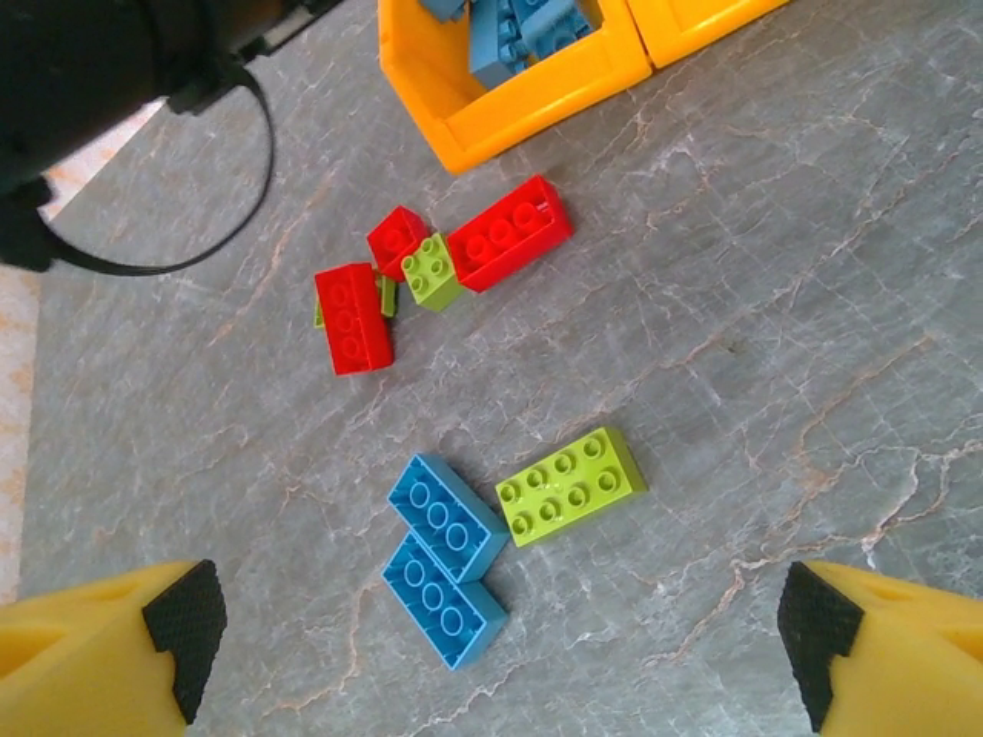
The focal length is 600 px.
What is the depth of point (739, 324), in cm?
26.0
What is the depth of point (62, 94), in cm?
12.2
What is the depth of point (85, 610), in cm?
7.2
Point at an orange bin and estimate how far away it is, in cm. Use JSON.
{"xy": [469, 123], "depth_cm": 31.6}
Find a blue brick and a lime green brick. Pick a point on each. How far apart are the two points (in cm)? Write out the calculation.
Blue brick: at (463, 533), depth ≈ 30.4 cm
Lime green brick: at (589, 475), depth ≈ 26.6 cm
Gap across the image ≈ 6.9 cm
Depth gap = 30.4 − 26.6 = 3.8 cm
Total distance = √(gap across the image² + depth gap²) = √(6.9² + 3.8²) = 7.9 cm
